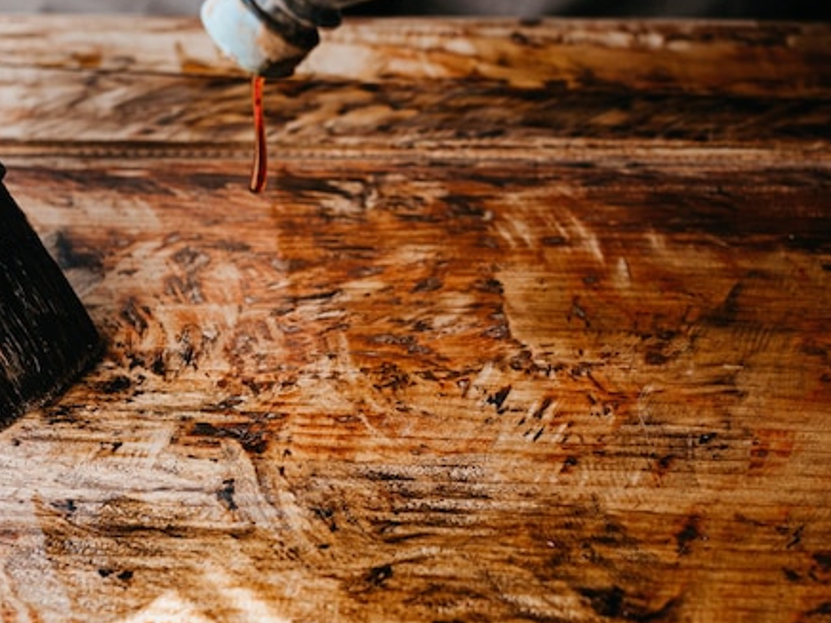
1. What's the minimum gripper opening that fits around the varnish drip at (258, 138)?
Roughly 0.3 centimetres
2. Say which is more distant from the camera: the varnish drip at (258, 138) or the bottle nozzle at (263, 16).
The varnish drip
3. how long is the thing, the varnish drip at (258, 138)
Roughly 4.0 centimetres
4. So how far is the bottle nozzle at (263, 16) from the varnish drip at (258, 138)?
Roughly 9.2 centimetres
